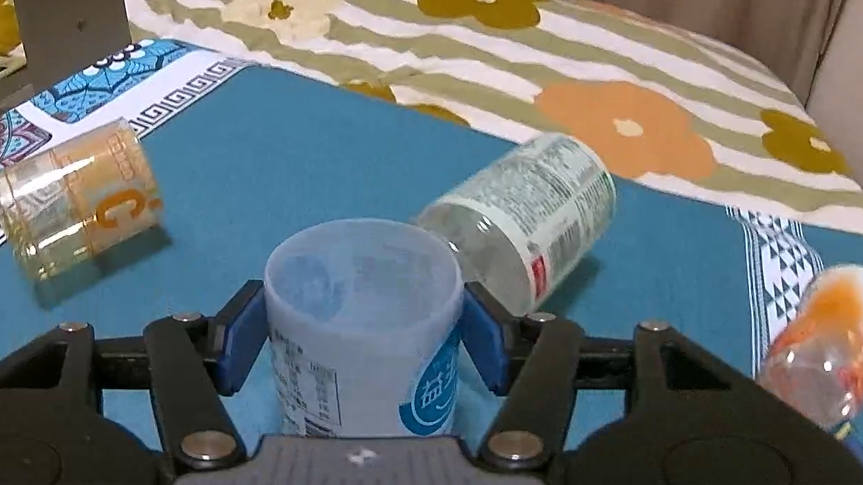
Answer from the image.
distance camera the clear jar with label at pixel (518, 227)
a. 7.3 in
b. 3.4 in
a.
